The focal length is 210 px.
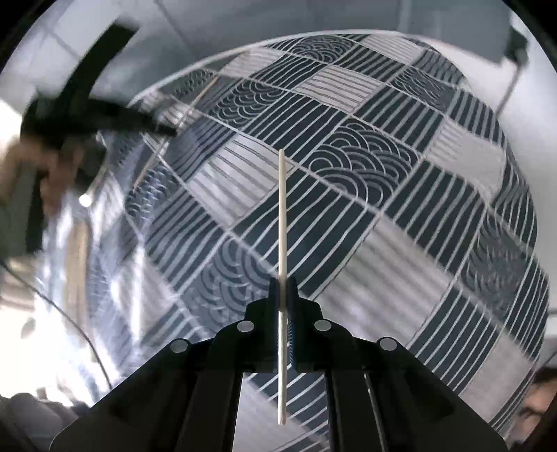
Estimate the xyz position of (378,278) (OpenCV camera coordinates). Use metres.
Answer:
(0.066, 0.031, 0.127)

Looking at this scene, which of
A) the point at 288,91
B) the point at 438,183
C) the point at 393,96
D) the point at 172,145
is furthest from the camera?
the point at 172,145

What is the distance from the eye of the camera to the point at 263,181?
170 millimetres

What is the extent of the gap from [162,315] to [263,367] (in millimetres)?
137

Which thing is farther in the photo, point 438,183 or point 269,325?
point 438,183

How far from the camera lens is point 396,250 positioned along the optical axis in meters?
0.13

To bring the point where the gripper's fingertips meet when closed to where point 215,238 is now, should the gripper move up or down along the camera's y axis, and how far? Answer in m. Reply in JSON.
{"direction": "up", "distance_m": 0.031}

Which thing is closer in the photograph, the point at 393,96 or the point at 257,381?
the point at 257,381

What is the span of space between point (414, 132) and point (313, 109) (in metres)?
0.10

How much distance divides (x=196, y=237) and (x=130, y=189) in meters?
0.14

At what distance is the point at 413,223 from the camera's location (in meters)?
0.13

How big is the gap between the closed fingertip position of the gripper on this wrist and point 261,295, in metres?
0.02

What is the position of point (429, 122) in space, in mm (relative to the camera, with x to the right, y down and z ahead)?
(146, -106, 148)

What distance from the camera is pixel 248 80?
223 millimetres

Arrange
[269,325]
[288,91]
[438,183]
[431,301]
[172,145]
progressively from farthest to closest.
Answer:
[172,145] → [288,91] → [438,183] → [431,301] → [269,325]

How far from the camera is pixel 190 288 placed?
0.523ft

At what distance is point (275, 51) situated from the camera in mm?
231

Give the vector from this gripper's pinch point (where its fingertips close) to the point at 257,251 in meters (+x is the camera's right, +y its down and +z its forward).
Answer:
(-0.016, -0.022, 0.025)

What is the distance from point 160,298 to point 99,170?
0.871ft

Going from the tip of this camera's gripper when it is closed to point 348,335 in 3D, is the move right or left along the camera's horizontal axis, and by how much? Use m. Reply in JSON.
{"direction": "right", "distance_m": 0.026}

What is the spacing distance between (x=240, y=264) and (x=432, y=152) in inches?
7.31

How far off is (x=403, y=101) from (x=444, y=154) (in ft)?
0.24

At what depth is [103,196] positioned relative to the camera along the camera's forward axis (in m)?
0.24

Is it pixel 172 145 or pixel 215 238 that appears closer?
pixel 215 238

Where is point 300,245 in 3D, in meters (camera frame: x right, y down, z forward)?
(0.016, 0.009, 0.147)

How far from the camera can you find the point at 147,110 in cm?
27.9

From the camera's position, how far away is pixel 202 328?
0.15m
